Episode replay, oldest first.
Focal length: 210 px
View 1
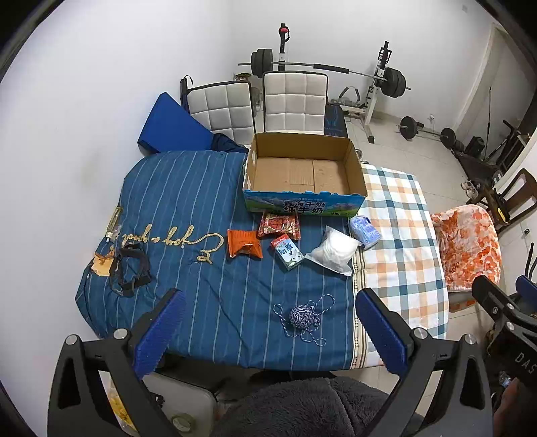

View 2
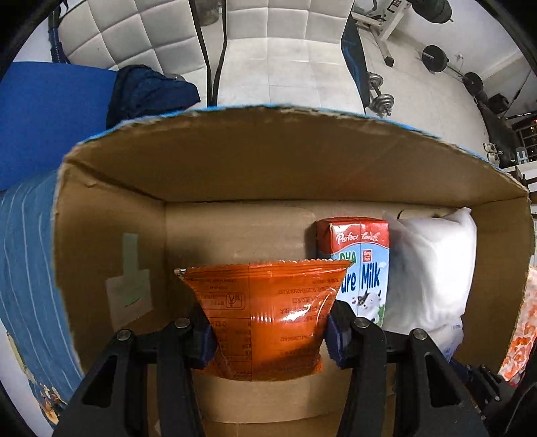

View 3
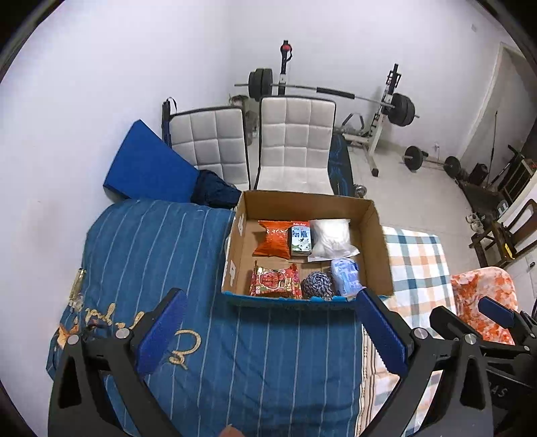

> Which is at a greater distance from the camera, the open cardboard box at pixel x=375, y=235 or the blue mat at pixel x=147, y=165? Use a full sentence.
Of the open cardboard box at pixel x=375, y=235 and the blue mat at pixel x=147, y=165, the more remote from the camera is the blue mat.
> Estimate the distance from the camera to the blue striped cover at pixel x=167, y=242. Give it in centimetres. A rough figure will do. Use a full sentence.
In this image, the depth of the blue striped cover at pixel x=167, y=242 is roughly 50 centimetres.
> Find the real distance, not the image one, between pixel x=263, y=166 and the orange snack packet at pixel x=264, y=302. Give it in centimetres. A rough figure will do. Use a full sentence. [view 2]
The vector from pixel x=263, y=166 to the orange snack packet at pixel x=264, y=302 has a length of 6 centimetres.
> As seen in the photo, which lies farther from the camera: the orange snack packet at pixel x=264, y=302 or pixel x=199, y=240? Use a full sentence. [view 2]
For the orange snack packet at pixel x=264, y=302 versus pixel x=199, y=240, the deeper object is pixel x=199, y=240.
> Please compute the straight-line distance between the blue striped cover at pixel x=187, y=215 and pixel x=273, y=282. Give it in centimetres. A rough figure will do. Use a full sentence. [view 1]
The distance separating the blue striped cover at pixel x=187, y=215 and pixel x=273, y=282 is roughly 33 centimetres.
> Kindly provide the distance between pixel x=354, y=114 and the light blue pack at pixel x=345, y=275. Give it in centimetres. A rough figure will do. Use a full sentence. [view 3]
Pixel x=354, y=114 and the light blue pack at pixel x=345, y=275 are 193 centimetres apart.
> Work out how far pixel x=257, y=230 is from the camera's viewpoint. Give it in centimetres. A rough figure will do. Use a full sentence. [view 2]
Relative to the camera, pixel x=257, y=230 sits at a depth of 15 centimetres.
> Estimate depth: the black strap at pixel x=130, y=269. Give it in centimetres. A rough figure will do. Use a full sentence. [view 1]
The distance between the lens and the black strap at pixel x=130, y=269 is 50 centimetres.
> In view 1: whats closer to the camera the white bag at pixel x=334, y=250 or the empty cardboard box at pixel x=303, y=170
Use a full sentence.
Between the white bag at pixel x=334, y=250 and the empty cardboard box at pixel x=303, y=170, the one closer to the camera is the white bag.
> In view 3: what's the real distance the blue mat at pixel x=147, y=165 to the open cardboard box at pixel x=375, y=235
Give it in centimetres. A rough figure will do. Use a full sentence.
The distance separating the blue mat at pixel x=147, y=165 and the open cardboard box at pixel x=375, y=235 is roughly 79 centimetres.
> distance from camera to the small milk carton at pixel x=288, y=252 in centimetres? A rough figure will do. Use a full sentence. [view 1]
From the lens, the small milk carton at pixel x=288, y=252 is about 52 centimetres away.
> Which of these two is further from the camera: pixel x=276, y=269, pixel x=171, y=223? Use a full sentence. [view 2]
As for pixel x=276, y=269 and pixel x=171, y=223, the farther away is pixel x=171, y=223.
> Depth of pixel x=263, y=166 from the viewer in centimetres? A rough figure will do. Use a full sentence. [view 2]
From where the picture was taken, pixel x=263, y=166 is about 9 centimetres away.
